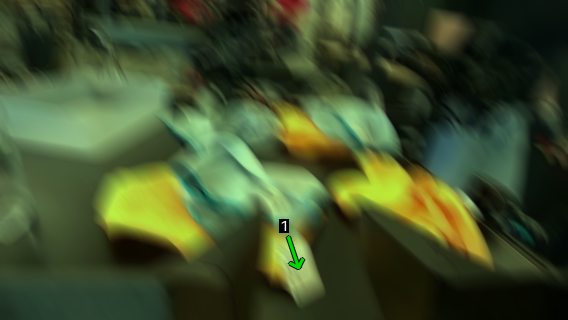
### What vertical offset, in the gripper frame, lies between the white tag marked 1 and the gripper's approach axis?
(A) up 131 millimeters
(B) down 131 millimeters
B

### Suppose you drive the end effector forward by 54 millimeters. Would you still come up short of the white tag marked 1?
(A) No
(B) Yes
B

